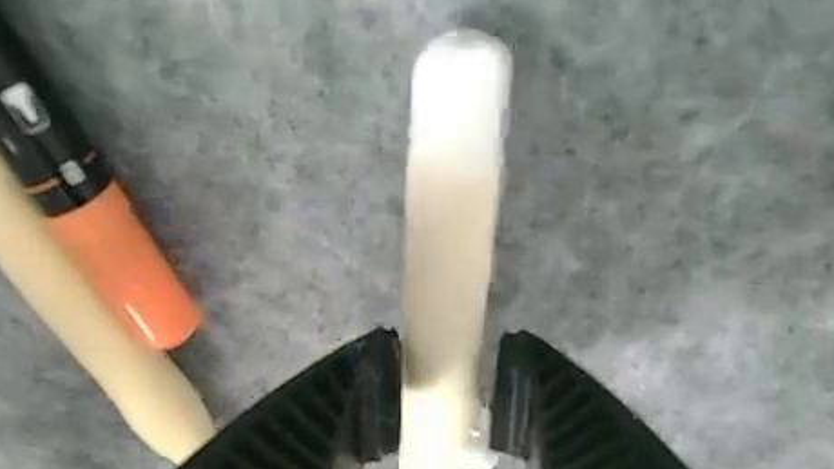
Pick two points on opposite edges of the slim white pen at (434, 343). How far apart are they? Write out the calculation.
Physical size: about 1.2 cm
Opposite edges: (401, 342), (481, 346)
Size in the image = sqrt((481 - 401)^2 + (346 - 342)^2) = 80 px
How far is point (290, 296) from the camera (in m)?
0.130
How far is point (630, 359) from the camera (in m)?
0.134
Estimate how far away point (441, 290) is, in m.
0.112
